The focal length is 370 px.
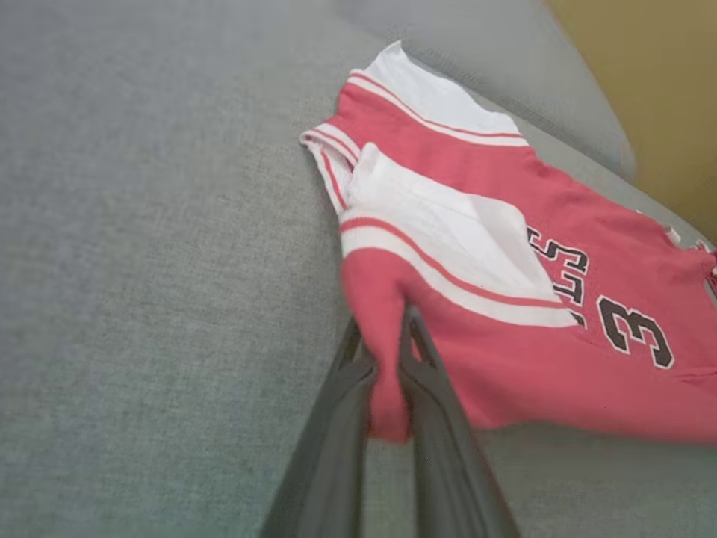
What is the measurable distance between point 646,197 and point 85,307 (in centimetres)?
61.1

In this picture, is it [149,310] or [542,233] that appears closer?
[149,310]

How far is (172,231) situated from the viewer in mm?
149

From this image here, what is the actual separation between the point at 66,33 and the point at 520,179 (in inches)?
11.31

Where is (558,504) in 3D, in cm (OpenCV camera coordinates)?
(9.7, 11.5, 16.3)

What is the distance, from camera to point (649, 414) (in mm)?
171

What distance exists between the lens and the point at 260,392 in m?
0.134

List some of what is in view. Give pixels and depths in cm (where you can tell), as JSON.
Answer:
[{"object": "yellow cushion", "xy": [714, 97], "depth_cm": 61.0}, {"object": "jersey", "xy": [505, 359]}]

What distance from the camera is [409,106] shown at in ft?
0.862

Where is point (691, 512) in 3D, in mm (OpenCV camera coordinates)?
(211, 154, 199)

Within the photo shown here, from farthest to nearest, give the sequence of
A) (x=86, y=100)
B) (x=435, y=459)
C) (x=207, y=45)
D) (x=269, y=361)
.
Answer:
(x=207, y=45) > (x=86, y=100) > (x=269, y=361) > (x=435, y=459)

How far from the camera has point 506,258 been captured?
7.82 inches

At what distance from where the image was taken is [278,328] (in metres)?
0.147

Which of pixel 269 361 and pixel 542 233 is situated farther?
pixel 542 233

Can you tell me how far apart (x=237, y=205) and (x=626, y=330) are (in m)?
0.261

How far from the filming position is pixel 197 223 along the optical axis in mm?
155

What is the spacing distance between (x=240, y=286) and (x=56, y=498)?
0.276 ft

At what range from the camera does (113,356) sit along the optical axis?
0.122 metres
